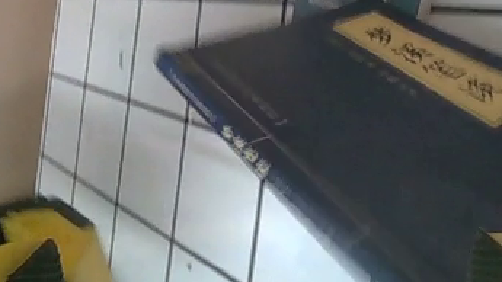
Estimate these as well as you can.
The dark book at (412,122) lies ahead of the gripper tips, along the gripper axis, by 107 millimeters.
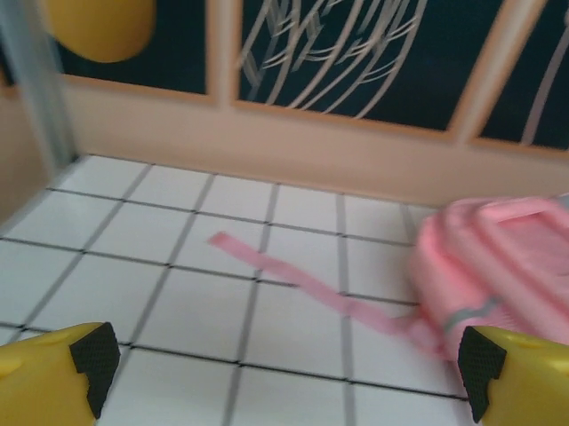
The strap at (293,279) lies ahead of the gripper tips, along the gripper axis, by 256 millimeters.
